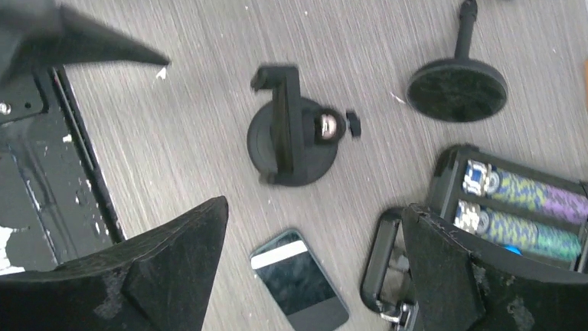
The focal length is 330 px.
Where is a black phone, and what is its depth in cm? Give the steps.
Pixel: (287, 267)
Endpoints: (276, 302), (323, 271)
Size in pixels = √((323 - 276)² + (302 - 271)²) = 56 px
True size ≈ 7.0 cm
Distance = focal length · true size / size in pixels = 330 · 7.0 / 56 = 41.2 cm
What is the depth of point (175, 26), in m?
0.39
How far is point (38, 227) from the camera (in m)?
0.37
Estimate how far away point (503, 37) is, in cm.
46.5
